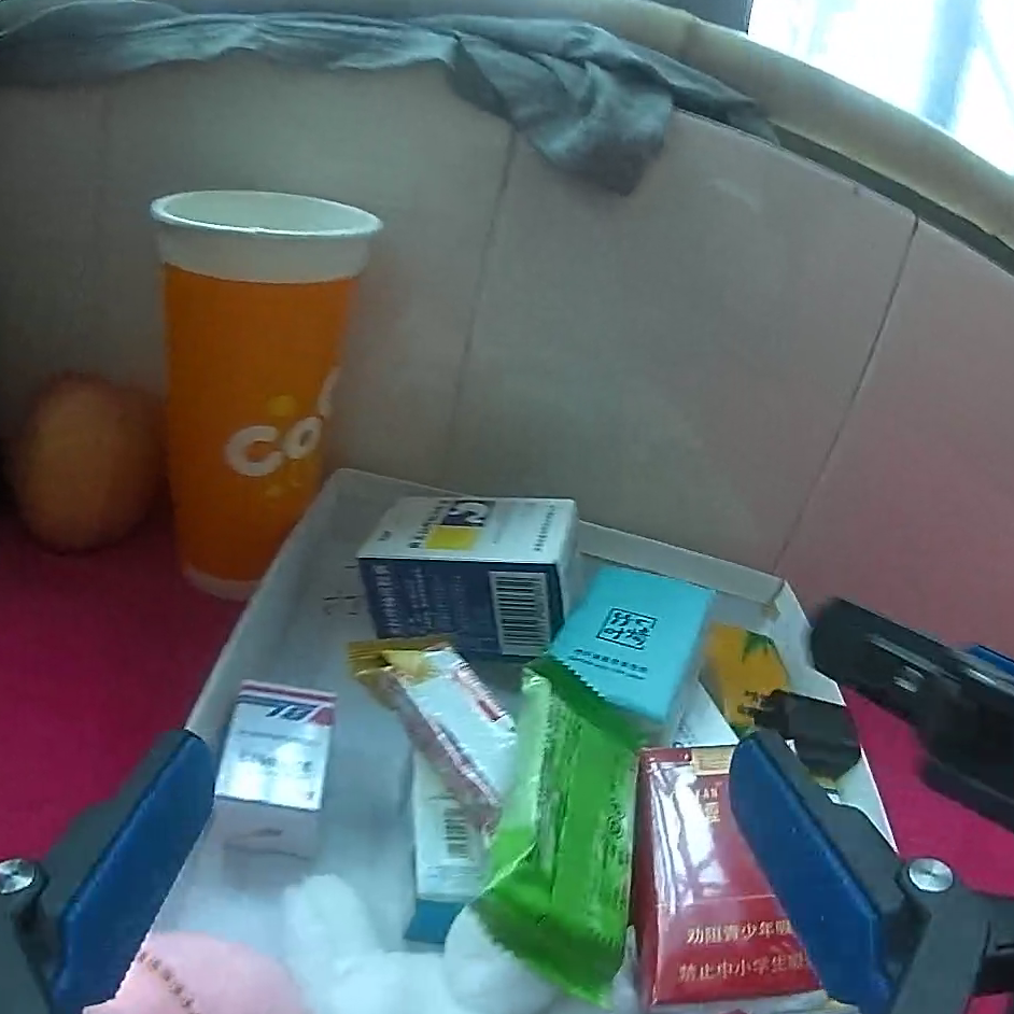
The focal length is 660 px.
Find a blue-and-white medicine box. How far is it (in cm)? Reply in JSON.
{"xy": [467, 573], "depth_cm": 24.5}
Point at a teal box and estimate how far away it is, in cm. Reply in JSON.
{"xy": [625, 652], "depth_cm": 22.2}
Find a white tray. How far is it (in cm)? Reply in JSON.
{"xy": [275, 593], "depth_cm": 25.1}
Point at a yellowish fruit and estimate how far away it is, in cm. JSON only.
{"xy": [86, 464], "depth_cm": 25.1}
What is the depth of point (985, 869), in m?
0.23
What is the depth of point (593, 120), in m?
0.21
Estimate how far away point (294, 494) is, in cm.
26.7
